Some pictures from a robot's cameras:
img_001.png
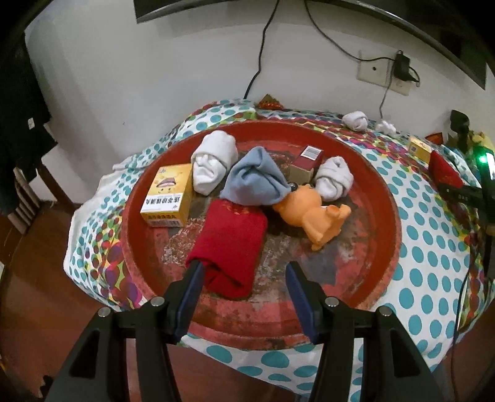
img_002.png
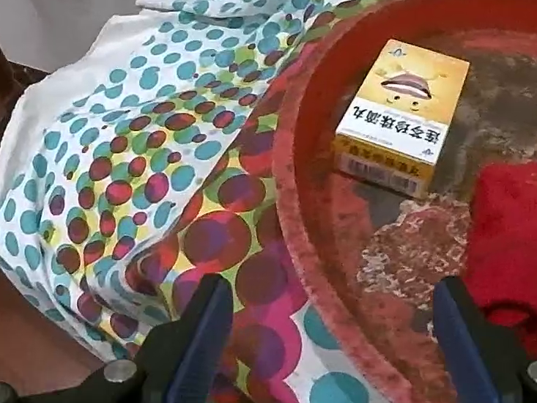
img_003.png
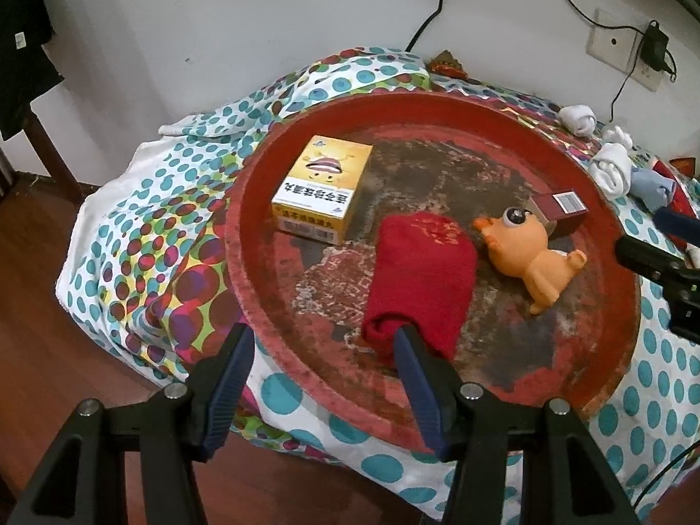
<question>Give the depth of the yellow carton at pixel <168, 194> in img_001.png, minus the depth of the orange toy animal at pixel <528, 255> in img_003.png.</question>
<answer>4 cm.</answer>
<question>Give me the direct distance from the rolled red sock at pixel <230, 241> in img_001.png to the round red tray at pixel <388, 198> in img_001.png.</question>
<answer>19 cm.</answer>
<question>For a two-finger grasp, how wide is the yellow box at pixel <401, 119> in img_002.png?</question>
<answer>5 cm.</answer>
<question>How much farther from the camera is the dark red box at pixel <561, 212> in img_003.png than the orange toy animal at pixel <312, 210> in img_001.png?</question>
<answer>3 cm.</answer>
